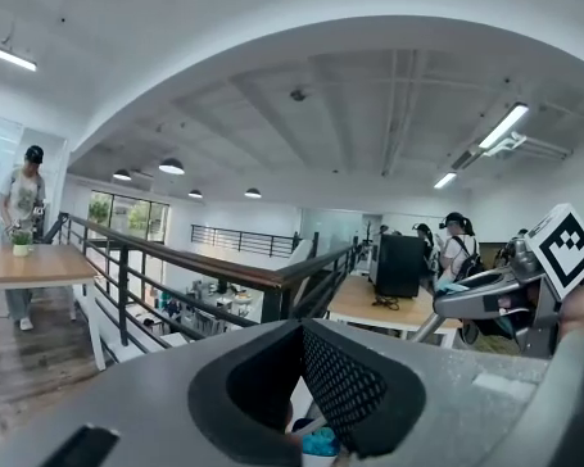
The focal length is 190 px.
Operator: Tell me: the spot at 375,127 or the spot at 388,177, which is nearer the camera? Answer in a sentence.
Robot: The closer one is the spot at 375,127.
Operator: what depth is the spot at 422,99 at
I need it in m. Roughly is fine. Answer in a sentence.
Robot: I'd say 2.4 m.
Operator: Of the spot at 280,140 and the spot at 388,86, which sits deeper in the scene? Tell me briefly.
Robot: The spot at 280,140, by depth.
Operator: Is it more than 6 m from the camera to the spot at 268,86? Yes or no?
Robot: no
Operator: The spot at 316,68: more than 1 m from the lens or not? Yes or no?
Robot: yes
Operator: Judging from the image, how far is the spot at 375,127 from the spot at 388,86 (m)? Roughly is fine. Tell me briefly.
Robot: 1.2 m or so.
